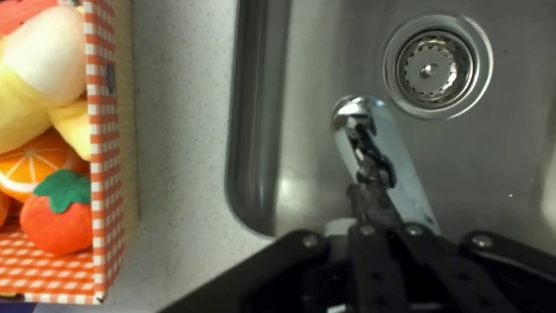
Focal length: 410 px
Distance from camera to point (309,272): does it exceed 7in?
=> No
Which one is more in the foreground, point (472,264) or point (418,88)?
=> It looks like point (472,264) is nearer.
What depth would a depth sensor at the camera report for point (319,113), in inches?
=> About 18.2in.
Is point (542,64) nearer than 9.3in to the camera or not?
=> No
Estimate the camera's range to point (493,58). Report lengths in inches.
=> Maybe 17.4in.
